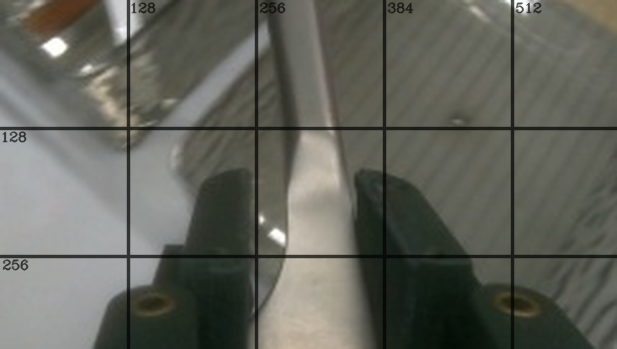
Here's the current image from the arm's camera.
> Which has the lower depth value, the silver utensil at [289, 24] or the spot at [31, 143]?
silver utensil at [289, 24]
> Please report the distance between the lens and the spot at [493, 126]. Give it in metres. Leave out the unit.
0.298
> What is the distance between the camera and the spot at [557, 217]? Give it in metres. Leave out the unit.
0.285
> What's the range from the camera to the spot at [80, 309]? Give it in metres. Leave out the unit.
0.241
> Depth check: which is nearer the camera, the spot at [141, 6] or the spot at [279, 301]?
spot at [279, 301]
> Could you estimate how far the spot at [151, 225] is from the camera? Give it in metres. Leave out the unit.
0.259
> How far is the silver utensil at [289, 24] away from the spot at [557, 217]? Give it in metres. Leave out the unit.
0.237
